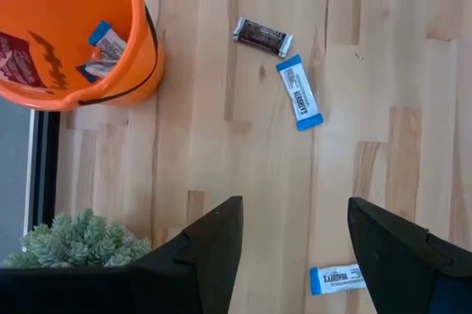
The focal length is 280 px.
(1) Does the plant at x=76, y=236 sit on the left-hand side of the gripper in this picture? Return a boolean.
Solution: true
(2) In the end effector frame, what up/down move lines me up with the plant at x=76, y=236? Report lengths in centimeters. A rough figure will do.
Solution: That's 12cm down, gripper frame.
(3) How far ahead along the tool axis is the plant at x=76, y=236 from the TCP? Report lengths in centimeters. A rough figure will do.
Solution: The plant at x=76, y=236 is 15cm ahead.
